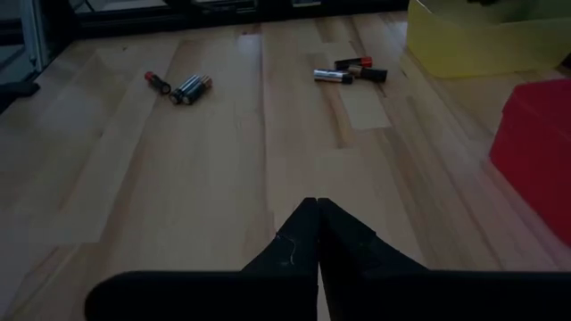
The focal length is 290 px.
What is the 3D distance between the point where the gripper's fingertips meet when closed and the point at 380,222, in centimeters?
13.8

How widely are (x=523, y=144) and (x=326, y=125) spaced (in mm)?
170

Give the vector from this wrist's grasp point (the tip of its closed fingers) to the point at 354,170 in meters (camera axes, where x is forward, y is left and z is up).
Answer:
(0.157, -0.050, 0.010)

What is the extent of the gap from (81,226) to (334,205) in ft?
0.792

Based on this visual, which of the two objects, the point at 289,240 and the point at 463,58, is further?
the point at 463,58

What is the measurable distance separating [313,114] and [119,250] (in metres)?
0.225

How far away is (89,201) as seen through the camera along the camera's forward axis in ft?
0.852

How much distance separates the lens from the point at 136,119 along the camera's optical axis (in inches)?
13.34

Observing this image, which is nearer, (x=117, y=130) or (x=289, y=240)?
(x=289, y=240)

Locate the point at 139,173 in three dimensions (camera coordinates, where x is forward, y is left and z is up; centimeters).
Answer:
(28.0, 14.4, -1.1)

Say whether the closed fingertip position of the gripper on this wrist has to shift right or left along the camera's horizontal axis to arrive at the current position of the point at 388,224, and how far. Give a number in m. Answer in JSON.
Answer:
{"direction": "right", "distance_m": 0.068}

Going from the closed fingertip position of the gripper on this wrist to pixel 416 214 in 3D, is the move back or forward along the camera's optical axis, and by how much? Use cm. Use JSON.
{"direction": "forward", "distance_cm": 12.2}

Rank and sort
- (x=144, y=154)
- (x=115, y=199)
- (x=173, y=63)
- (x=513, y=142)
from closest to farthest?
1. (x=513, y=142)
2. (x=115, y=199)
3. (x=144, y=154)
4. (x=173, y=63)

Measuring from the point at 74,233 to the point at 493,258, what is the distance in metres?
0.326

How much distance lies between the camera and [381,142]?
290 mm

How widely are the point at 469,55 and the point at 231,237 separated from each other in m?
0.332

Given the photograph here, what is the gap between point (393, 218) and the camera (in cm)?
23.1

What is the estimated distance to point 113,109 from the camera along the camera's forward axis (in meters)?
0.356

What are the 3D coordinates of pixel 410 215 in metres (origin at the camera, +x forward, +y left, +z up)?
(0.232, -0.098, -0.043)

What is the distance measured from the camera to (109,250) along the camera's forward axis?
8.89 inches

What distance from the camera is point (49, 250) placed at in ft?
0.752

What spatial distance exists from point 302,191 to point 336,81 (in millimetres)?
176

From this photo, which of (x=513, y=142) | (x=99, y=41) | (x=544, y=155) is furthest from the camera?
(x=99, y=41)

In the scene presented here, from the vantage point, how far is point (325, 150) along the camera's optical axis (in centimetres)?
28.7

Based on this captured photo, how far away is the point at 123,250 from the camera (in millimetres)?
225

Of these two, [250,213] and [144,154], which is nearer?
[250,213]

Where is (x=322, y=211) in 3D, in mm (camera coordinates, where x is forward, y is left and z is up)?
(92, -11, -16)
